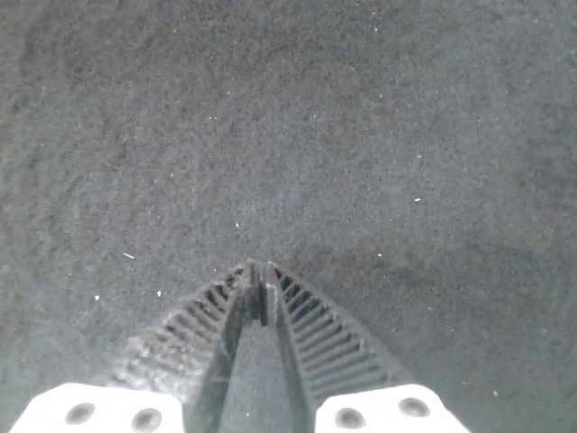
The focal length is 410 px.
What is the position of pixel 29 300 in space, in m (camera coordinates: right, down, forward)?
(-0.093, 0.033, 0.151)

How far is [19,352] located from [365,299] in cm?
12.7

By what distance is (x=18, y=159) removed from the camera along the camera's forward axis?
0.514 ft

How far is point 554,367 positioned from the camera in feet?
0.44

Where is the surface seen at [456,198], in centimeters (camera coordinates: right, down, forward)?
(6.0, -0.4, 14.1)

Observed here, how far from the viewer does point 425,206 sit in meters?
0.14

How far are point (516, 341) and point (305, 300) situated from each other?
3.05 inches

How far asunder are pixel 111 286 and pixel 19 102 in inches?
3.17

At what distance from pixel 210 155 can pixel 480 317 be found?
109mm

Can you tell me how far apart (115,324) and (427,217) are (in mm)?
117

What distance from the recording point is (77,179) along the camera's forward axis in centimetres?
15.4

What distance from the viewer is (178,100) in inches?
6.05

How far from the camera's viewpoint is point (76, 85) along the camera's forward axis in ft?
0.52

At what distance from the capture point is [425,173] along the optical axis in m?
0.14

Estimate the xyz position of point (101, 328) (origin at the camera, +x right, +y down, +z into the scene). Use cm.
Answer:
(-6.5, 4.2, 14.8)

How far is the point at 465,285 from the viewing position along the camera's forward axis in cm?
13.9

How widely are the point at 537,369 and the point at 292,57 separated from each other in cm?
13.6

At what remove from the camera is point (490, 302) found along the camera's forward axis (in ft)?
0.45
